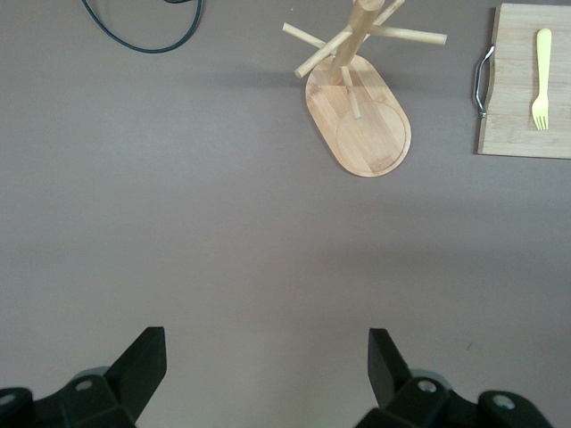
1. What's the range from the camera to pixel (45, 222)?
62.9 cm.
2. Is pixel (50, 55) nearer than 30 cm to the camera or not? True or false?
False.
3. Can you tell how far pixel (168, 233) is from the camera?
62.9 cm.
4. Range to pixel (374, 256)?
63.1 cm.
